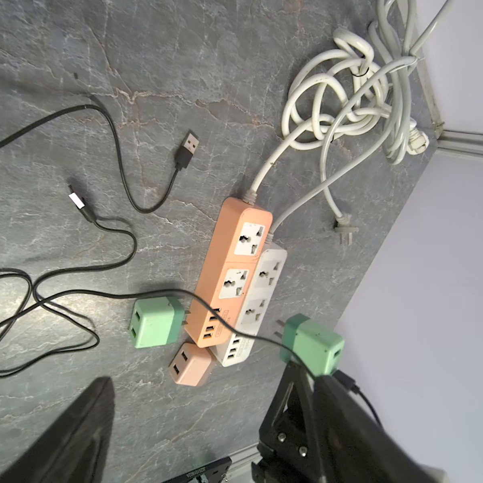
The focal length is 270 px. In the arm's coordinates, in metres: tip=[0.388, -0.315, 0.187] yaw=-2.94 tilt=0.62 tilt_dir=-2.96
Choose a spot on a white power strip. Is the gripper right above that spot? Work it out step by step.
White power strip: pixel (261, 292)
Going straight down, the gripper lands at: (85, 223)
Gap right in the picture: about 0.174 m
Gap up in the picture: about -0.121 m
Picture right, in the arm's axes = (cos(yaw), sin(yaw)) = (cos(-2.94), sin(-2.94)) = (-0.980, -0.200)
Picture up, in the arm's axes = (-sin(yaw), cos(yaw)) = (0.200, -0.980)
Move = gap right * picture right + gap up * picture up = 0.174 * (-0.980, -0.200) + (-0.121) * (0.200, -0.980) = (-0.195, 0.084) m
Target = tip + move = (0.388, -0.315) + (-0.195, 0.084) = (0.193, -0.231) m
Distance to move = sqrt((-0.195)^2 + 0.084^2) = 0.212 m
Lined up (within 0.02 m)? 0.212 >= 0.02, so no
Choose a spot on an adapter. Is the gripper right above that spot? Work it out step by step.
Adapter: pixel (314, 343)
Going straight down, the gripper lands at: (85, 223)
Gap right in the picture: about 0.137 m
Gap up in the picture: about -0.094 m
Picture right, in the arm's axes = (cos(yaw), sin(yaw)) = (cos(-2.94), sin(-2.94)) = (-0.980, -0.200)
Picture up, in the arm's axes = (-sin(yaw), cos(yaw)) = (0.200, -0.980)
Move = gap right * picture right + gap up * picture up = 0.137 * (-0.980, -0.200) + (-0.094) * (0.200, -0.980) = (-0.153, 0.065) m
Target = tip + move = (0.388, -0.315) + (-0.153, 0.065) = (0.235, -0.250) m
Distance to move = sqrt((-0.153)^2 + 0.065^2) = 0.166 m
Lined up (within 0.02 m)? 0.166 >= 0.02, so no
